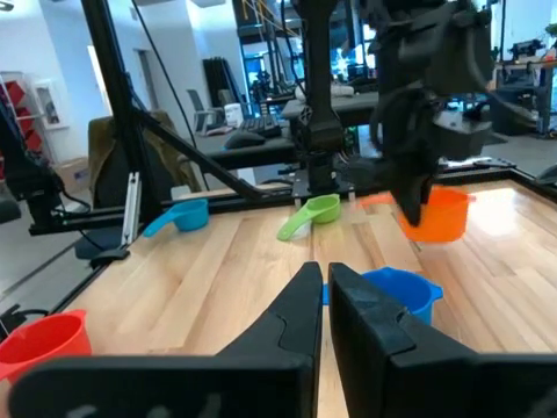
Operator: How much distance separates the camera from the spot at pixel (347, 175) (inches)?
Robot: 15.2 in.
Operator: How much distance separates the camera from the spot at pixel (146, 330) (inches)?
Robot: 17.0 in.
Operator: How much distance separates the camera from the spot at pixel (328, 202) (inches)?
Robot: 26.4 in.
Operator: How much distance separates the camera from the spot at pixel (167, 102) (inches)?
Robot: 220.3 in.
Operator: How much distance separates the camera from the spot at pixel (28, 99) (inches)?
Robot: 200.5 in.
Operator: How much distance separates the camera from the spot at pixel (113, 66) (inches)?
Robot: 27.3 in.
